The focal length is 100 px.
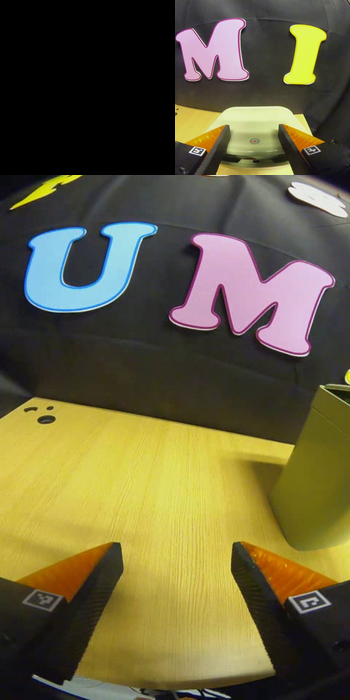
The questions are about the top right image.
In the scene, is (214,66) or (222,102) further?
(222,102)

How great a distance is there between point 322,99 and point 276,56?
40.1 centimetres

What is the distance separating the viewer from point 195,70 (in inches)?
15.67

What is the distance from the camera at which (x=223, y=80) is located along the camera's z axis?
1.445 feet

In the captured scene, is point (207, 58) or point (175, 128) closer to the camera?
point (207, 58)

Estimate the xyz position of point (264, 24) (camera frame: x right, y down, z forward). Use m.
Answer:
(0.013, -0.260, 0.296)

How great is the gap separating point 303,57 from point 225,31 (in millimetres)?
329

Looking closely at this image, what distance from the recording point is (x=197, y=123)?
1.736 feet

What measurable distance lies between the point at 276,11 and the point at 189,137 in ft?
2.722

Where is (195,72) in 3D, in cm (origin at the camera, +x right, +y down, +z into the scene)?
(-33.0, -8.4, 40.4)

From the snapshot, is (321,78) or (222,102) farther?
(222,102)

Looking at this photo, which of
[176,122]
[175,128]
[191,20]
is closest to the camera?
[191,20]

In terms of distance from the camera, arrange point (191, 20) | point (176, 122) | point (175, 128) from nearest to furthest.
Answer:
point (191, 20)
point (175, 128)
point (176, 122)

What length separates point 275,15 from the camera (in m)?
0.274

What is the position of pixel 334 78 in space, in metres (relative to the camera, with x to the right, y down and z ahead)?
(0.386, -0.052, 0.429)

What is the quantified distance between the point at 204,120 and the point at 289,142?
2.171 feet

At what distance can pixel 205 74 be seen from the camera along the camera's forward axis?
1.357 feet

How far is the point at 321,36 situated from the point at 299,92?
320mm

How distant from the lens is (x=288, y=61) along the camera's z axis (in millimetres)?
383

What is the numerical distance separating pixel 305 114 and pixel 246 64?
0.503 meters

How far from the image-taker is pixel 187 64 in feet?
1.230

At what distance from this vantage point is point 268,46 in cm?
34.7

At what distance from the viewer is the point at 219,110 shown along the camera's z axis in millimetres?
603
